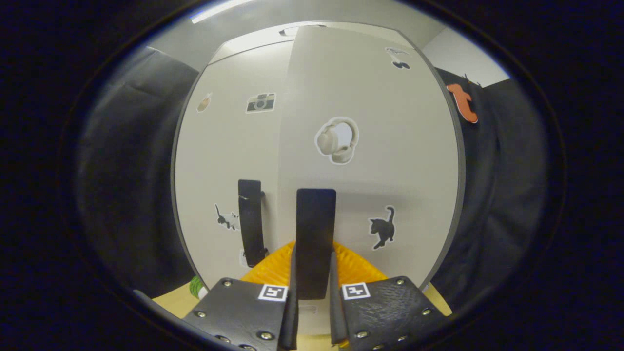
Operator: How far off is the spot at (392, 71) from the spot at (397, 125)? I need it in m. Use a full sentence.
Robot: The distance from the spot at (397, 125) to the spot at (392, 71) is 0.117 meters.
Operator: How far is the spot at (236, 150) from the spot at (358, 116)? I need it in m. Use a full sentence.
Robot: The distance of the spot at (236, 150) from the spot at (358, 116) is about 0.180 meters.
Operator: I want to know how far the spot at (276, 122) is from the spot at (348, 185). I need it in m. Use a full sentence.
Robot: The estimated distance from the spot at (348, 185) to the spot at (276, 122) is 0.137 meters.
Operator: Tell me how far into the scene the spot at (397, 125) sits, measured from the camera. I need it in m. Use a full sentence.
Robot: The picture puts the spot at (397, 125) at a depth of 0.174 meters.
